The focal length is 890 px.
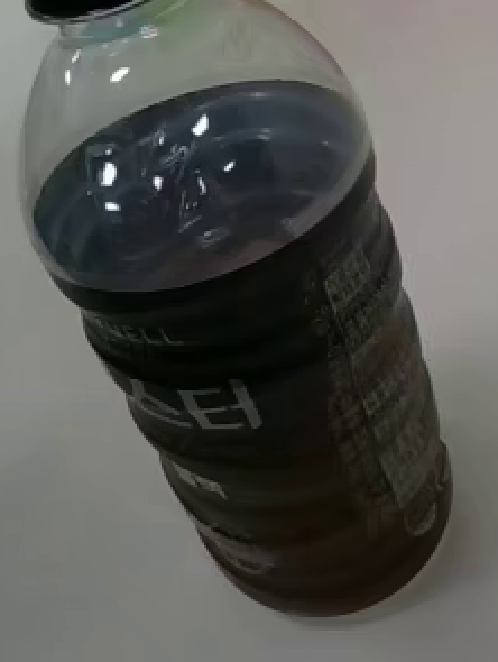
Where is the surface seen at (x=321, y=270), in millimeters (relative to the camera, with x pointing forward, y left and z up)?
(158, -13, 11)

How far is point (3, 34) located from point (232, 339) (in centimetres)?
51.3

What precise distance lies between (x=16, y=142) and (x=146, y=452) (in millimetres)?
250

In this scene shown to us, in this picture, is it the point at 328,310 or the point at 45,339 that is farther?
the point at 45,339

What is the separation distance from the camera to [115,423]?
0.985 feet

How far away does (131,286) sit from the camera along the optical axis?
0.151 metres

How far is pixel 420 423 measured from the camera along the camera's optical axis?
204 millimetres

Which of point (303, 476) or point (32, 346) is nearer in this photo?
point (303, 476)

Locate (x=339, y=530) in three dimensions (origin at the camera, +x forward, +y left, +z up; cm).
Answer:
(20.1, -2.0, -4.4)

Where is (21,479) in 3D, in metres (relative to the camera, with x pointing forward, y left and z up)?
(0.294, 0.073, -0.047)

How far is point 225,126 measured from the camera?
0.146 metres

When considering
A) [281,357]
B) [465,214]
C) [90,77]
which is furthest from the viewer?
[465,214]

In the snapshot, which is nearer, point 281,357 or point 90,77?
point 90,77

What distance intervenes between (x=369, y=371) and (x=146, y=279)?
5.3cm

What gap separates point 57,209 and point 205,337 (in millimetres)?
34

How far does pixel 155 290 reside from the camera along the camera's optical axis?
151 mm

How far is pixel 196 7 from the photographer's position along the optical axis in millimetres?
142

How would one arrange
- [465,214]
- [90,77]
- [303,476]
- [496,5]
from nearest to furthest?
1. [90,77]
2. [303,476]
3. [465,214]
4. [496,5]

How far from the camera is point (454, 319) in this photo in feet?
0.952

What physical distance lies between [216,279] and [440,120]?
25.8 cm

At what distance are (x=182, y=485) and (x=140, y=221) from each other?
7.4cm

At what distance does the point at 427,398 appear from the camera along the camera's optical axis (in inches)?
8.21

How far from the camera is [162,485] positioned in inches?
10.85
